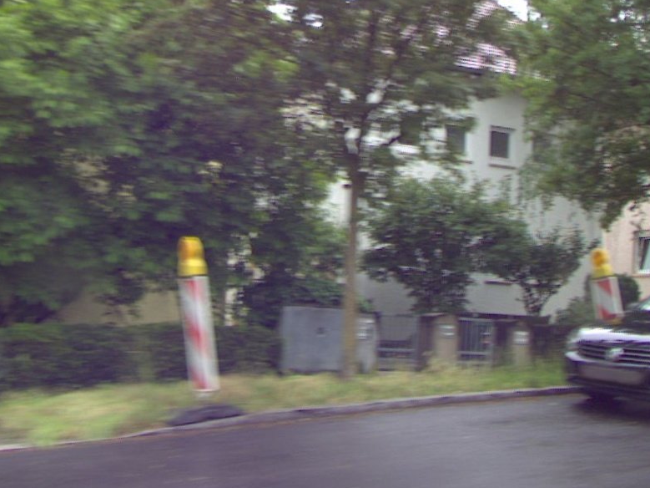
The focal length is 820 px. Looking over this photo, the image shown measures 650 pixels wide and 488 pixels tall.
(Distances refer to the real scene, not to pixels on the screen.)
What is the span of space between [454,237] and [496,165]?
374 cm

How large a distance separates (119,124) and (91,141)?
65 centimetres

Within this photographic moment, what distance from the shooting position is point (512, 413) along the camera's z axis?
8.17 m

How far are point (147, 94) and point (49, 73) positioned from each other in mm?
1623

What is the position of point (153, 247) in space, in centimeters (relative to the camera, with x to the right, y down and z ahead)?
(-253, 6, 1188)

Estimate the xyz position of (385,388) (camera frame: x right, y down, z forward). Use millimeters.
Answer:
(637, 1508, 9156)

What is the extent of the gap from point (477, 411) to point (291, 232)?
5.29 meters

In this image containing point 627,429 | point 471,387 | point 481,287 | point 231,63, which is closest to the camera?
point 627,429

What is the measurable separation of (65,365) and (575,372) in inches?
254

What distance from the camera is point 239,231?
1363 centimetres

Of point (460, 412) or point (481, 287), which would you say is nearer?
point (460, 412)

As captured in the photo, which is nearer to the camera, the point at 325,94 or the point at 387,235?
the point at 325,94

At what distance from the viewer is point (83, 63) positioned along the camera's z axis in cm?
1065

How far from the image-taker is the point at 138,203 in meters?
11.2

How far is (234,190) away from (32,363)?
3.86 meters

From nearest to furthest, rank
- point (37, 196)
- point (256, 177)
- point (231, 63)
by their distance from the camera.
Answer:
point (37, 196), point (231, 63), point (256, 177)

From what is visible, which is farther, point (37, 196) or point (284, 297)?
point (284, 297)

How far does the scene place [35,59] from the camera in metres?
10.6

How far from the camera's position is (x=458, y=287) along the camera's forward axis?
18.6 m

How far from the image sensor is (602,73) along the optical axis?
44.1 feet

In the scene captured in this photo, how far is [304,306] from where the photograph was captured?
13559 millimetres

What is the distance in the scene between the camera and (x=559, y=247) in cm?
2125

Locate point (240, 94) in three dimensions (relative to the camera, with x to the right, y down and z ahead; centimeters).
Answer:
(-116, -195, 1110)
